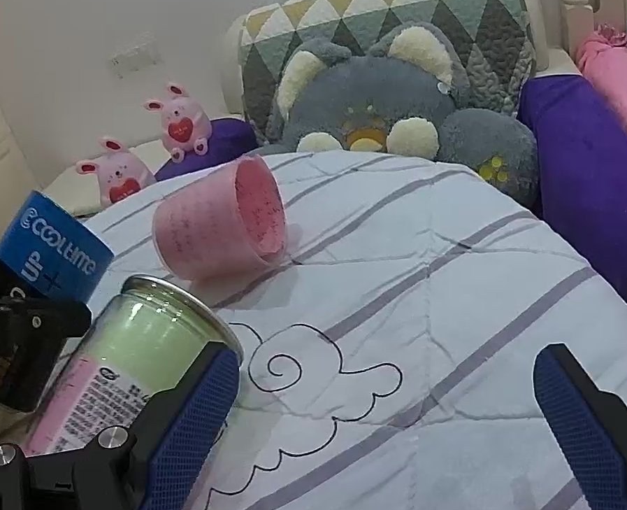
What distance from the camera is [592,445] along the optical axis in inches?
2.78

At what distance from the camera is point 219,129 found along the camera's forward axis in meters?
0.94

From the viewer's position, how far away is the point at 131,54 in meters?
1.22

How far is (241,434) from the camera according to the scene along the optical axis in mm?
179

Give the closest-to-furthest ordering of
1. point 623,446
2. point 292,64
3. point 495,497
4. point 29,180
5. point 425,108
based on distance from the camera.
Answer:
point 623,446 < point 495,497 < point 425,108 < point 292,64 < point 29,180

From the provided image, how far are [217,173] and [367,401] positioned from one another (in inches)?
6.10

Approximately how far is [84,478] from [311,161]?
0.32 m

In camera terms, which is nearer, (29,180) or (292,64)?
(292,64)

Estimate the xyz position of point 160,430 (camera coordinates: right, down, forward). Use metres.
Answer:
(-0.033, 0.037, 0.082)

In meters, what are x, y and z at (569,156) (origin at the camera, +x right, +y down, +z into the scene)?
(0.342, -0.133, 0.499)

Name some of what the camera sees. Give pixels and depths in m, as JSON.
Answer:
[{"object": "pink label", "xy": [75, 396], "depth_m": 0.137}]

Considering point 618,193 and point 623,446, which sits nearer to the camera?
point 623,446

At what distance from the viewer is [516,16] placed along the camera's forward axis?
2.318 ft

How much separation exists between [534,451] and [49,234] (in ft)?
0.79

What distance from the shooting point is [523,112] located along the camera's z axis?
0.69 meters

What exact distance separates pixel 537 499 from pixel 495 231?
148 millimetres

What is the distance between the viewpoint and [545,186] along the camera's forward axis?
0.52m

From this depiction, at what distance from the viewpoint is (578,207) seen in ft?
1.44
